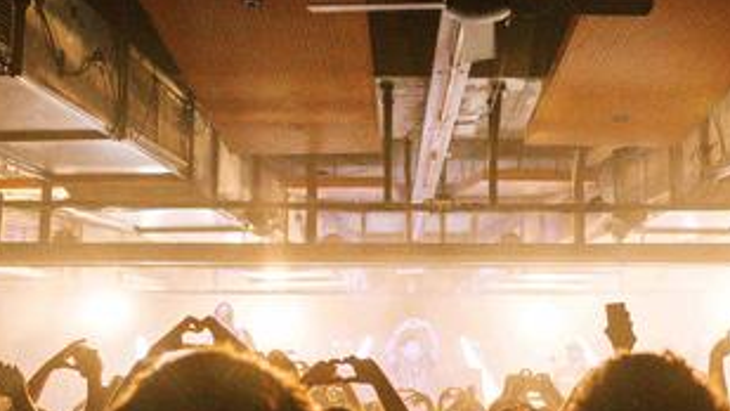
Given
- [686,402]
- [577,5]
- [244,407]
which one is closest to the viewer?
[244,407]

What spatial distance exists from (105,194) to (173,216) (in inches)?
69.5

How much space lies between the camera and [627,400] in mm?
1668

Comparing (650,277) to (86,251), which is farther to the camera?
(650,277)

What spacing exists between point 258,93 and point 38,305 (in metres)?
11.6

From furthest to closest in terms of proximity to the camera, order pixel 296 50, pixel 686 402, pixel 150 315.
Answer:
1. pixel 150 315
2. pixel 296 50
3. pixel 686 402

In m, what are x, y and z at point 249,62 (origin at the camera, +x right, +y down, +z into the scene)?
(-0.64, -0.80, 5.63)

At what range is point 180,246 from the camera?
599cm

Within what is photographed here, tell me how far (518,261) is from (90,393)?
265 centimetres

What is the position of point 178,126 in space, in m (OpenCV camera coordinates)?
(-1.35, -0.58, 7.39)

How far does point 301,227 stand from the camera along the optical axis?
41.1 ft

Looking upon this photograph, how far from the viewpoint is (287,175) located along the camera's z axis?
1072 cm

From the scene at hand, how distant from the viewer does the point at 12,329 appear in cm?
1614

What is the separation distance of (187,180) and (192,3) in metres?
2.97

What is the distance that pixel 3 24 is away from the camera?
14.4 ft

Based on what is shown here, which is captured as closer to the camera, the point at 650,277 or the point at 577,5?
the point at 577,5

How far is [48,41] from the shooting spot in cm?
489

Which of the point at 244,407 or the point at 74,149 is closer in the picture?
the point at 244,407

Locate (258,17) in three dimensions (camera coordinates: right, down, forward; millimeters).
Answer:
(-514, -914, 4881)

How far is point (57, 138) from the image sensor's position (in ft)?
18.9

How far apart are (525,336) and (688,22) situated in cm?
1306

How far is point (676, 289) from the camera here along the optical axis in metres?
16.2

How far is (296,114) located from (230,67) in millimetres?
1197
